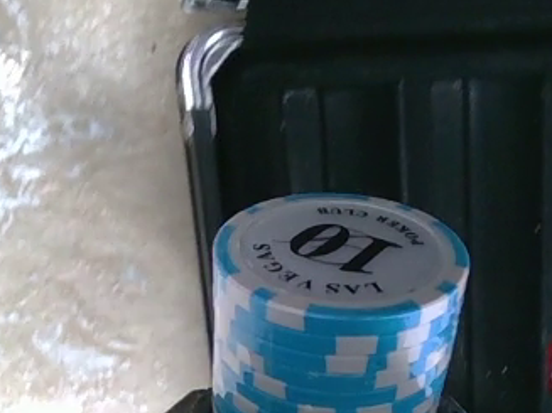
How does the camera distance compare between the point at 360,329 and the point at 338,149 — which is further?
the point at 338,149

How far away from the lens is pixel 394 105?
0.192 m

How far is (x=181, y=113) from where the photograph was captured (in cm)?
18.4

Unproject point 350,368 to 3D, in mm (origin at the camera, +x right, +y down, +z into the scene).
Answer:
(11, 23, 100)

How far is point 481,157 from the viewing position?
20.9 cm

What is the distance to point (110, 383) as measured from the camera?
0.209 meters

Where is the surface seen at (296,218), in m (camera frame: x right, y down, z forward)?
(0.004, 0.002, 0.122)

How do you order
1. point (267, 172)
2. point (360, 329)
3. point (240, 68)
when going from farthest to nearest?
point (267, 172) → point (240, 68) → point (360, 329)

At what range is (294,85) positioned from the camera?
17.0cm

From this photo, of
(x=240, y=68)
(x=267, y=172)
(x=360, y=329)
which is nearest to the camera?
(x=360, y=329)

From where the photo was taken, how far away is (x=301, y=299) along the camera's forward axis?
3.94 inches

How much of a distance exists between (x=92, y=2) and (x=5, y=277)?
0.075 m

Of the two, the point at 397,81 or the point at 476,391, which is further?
the point at 476,391

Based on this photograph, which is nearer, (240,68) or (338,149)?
(240,68)

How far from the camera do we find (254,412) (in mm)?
110

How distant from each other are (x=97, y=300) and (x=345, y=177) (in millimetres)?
77

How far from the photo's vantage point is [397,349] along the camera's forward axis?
10.1 centimetres

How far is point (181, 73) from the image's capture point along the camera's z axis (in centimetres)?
17.5

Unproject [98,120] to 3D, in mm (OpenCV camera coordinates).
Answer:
(-45, -22, 200)

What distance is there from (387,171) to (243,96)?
4.9 centimetres

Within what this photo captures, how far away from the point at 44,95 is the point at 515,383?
0.157 metres

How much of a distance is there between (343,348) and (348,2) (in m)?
0.096

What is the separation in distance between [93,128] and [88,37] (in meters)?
0.023
